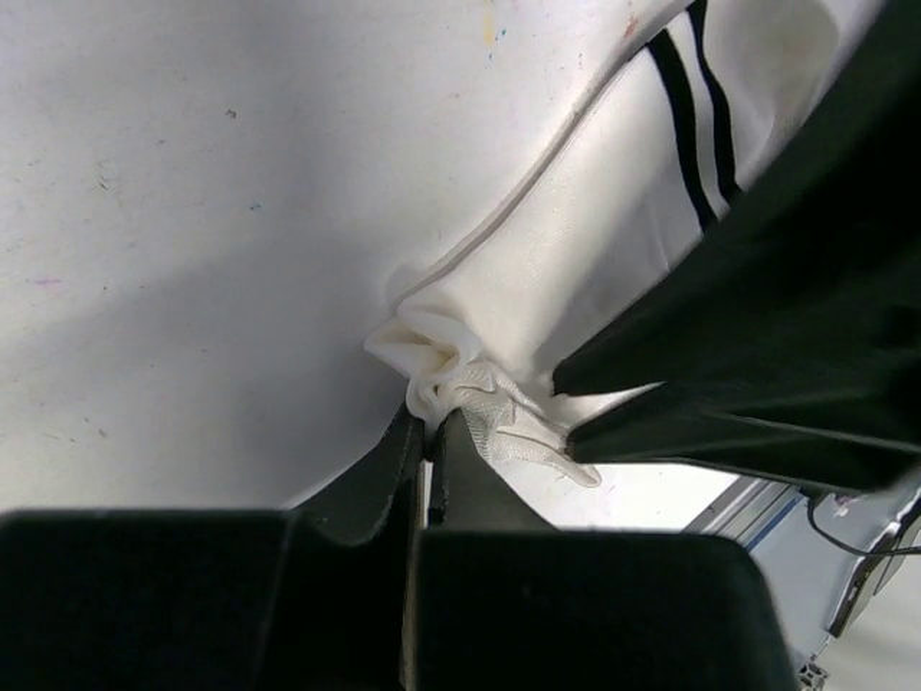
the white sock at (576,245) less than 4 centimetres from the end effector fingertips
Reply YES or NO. NO
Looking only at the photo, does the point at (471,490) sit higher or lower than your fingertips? lower
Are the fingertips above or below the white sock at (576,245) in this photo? below
